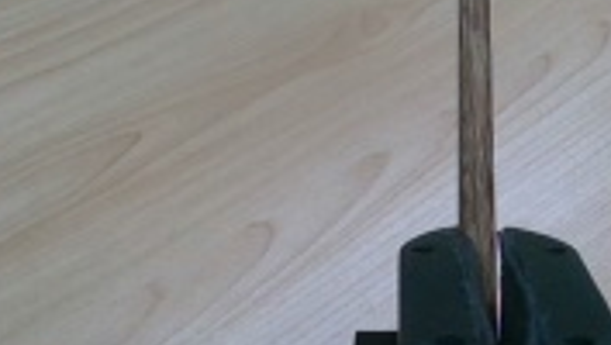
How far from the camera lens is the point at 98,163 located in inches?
11.23

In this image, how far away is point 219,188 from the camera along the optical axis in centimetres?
27.5

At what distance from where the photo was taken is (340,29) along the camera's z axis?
31.7 centimetres

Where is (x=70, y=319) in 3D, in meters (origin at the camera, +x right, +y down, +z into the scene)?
(-0.074, 0.048, 0.249)

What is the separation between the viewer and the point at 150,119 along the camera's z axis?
0.970 feet

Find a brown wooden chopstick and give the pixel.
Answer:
(474, 43)

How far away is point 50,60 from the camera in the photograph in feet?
1.042

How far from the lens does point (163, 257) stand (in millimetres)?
260

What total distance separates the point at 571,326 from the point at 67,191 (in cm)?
23.0

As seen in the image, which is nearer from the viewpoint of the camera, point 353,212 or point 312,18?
point 353,212

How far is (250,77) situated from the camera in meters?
0.305

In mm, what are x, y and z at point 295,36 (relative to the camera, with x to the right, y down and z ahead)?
(-3, -55, 317)

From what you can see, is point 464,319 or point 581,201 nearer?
point 464,319

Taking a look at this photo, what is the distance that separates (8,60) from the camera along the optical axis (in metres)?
0.319

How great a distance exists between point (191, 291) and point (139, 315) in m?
0.018

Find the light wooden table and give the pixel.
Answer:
(195,94)

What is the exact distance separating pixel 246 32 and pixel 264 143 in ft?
0.190

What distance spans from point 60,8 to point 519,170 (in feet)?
0.660

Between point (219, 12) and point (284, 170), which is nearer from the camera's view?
point (284, 170)
